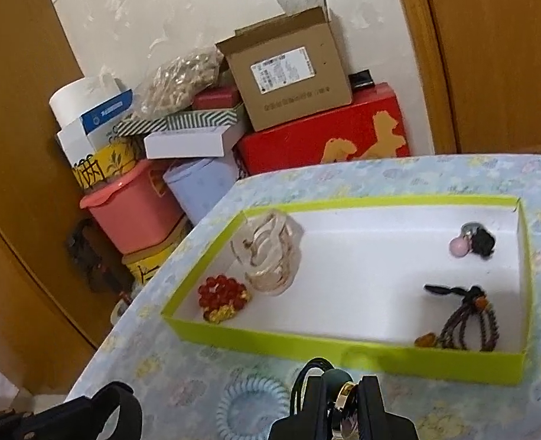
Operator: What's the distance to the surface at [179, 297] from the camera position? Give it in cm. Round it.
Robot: 32
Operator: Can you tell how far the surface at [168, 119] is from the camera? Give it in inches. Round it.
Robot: 33
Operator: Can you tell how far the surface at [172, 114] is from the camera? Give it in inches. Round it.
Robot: 32
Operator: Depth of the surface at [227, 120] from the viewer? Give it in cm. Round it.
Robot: 82
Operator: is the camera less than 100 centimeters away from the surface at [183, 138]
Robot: Yep.
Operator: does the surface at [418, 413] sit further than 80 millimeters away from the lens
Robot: Yep.
